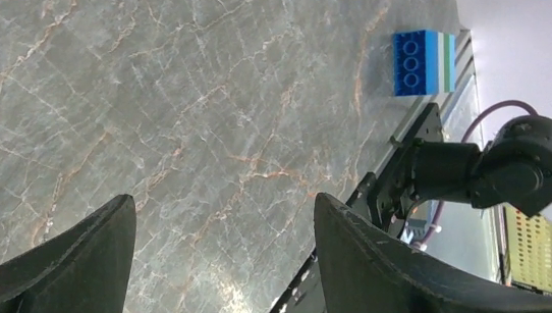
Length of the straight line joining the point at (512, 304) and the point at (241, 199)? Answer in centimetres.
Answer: 22.3 centimetres
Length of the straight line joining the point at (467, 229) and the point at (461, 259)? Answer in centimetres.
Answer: 5.0 centimetres
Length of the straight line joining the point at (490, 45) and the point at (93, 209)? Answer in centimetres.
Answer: 66.4 centimetres
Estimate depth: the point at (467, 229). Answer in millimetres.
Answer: 715 millimetres
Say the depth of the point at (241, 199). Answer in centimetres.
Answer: 27.8 centimetres
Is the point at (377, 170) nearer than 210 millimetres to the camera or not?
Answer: No
